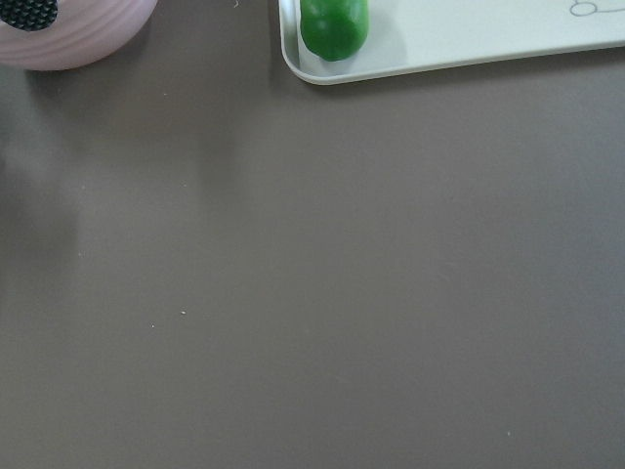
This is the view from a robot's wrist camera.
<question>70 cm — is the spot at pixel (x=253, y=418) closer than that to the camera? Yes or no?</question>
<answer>yes</answer>
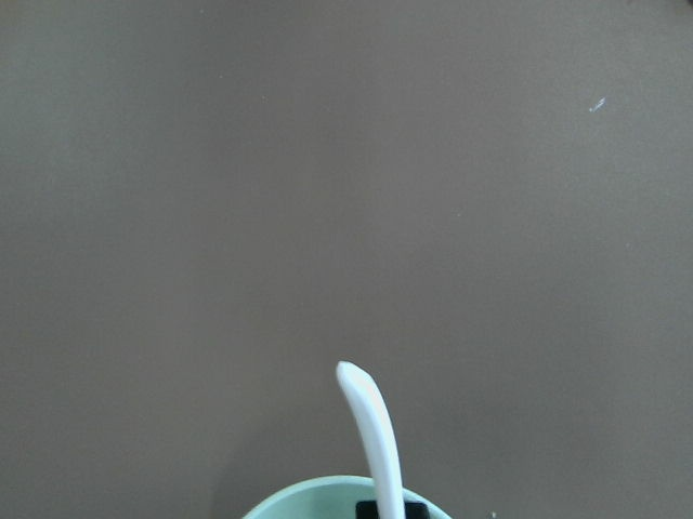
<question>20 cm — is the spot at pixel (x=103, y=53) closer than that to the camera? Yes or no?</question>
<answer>no</answer>
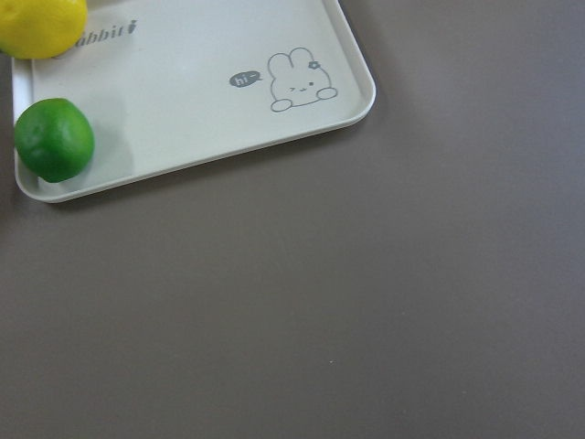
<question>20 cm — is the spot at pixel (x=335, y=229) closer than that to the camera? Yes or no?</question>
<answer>no</answer>
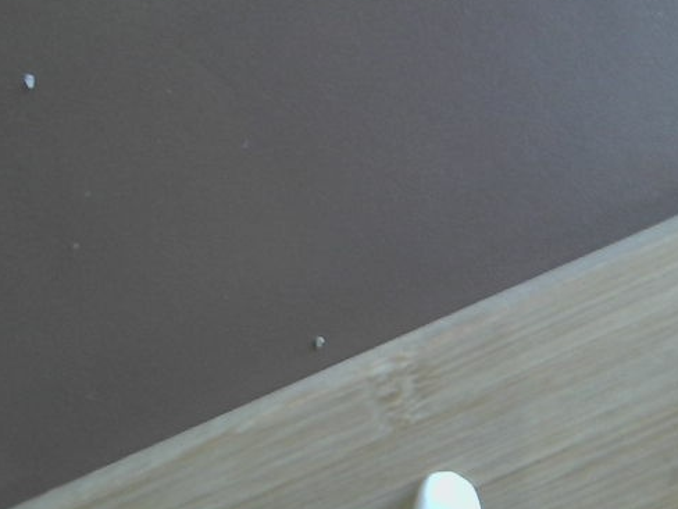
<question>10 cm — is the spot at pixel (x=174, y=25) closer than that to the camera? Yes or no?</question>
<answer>no</answer>
